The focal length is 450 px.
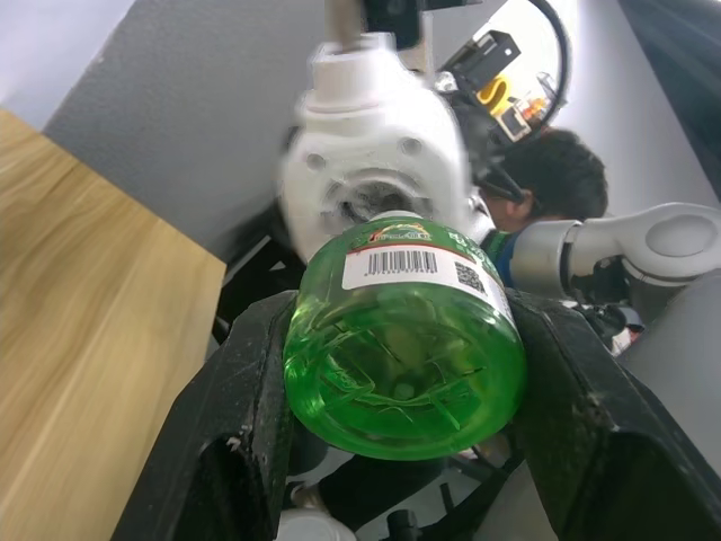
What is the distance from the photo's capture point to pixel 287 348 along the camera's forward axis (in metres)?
0.076

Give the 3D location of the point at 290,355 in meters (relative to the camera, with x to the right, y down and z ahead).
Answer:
(-0.011, 0.015, 0.076)

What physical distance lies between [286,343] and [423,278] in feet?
0.085

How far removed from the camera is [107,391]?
0.343m

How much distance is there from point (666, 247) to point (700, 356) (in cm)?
7.7

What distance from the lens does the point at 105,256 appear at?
1.460 ft

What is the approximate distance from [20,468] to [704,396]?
0.385 meters

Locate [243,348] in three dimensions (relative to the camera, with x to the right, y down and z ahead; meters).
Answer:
(-0.018, 0.013, 0.072)

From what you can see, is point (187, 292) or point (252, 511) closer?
point (252, 511)

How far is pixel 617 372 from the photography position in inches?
2.51

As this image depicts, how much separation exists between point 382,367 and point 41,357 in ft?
1.127

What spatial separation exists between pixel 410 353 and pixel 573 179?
2.992 ft

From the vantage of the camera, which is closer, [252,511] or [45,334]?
[252,511]

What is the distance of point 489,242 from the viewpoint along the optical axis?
381 mm

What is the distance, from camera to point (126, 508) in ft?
0.170

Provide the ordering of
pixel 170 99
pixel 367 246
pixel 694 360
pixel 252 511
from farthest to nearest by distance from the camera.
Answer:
pixel 170 99
pixel 694 360
pixel 367 246
pixel 252 511

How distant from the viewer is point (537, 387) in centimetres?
7.4

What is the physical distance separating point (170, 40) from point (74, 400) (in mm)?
558

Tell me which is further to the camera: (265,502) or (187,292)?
(187,292)

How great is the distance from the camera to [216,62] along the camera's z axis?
0.694 m

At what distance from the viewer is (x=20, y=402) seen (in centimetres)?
29.2

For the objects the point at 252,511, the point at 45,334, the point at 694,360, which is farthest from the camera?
the point at 45,334

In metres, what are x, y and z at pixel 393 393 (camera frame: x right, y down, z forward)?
(0.007, 0.023, 0.081)
